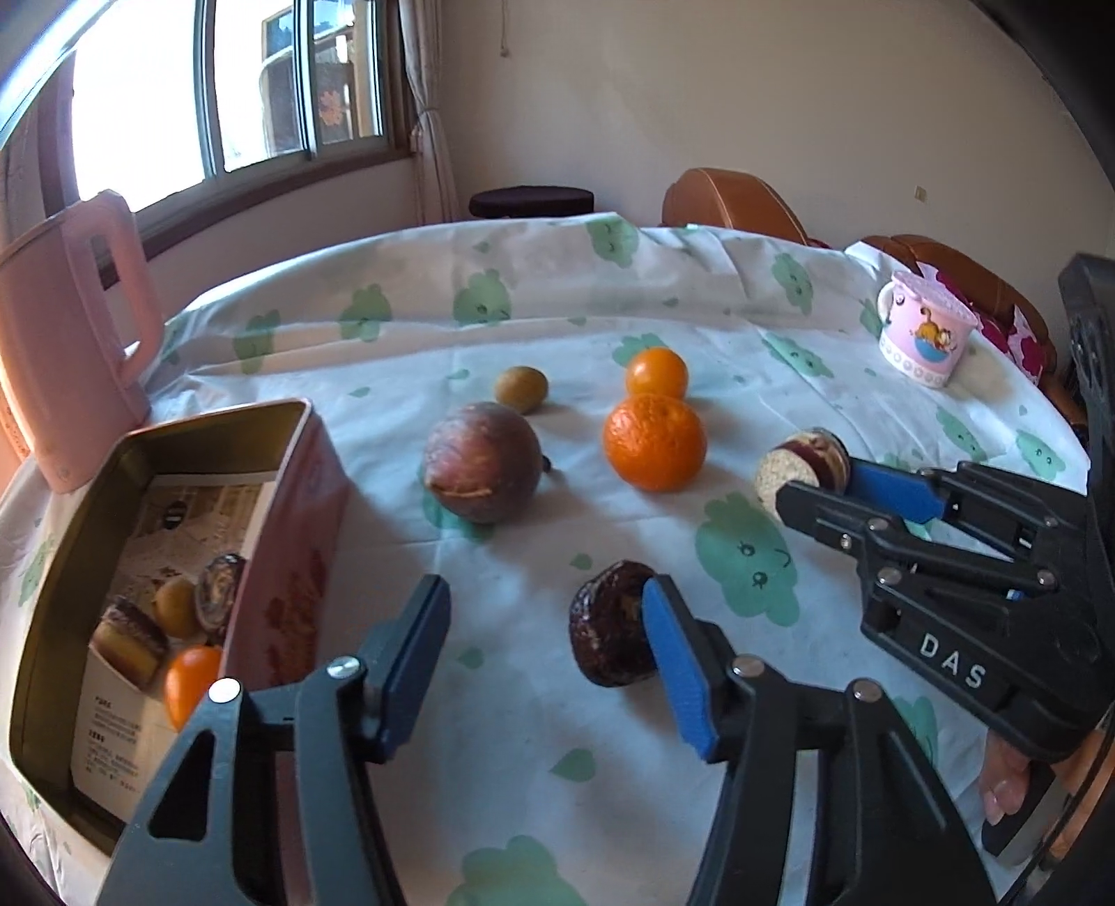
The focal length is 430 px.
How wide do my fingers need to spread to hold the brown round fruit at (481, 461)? approximately 4.5 cm
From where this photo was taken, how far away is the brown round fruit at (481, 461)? approximately 14.9 cm
